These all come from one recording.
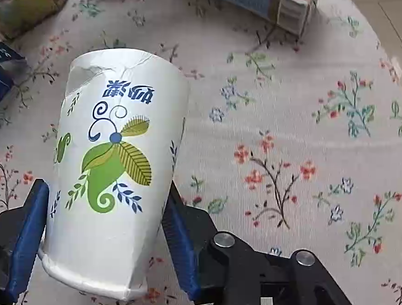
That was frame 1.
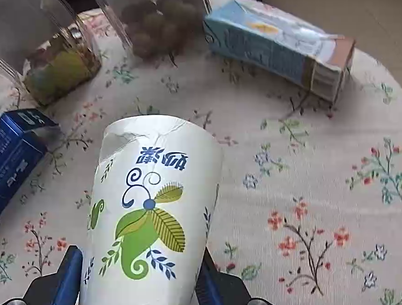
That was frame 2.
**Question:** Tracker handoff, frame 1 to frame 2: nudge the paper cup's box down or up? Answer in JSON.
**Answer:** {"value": "down"}

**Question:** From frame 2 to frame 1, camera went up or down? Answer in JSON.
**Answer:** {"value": "down"}

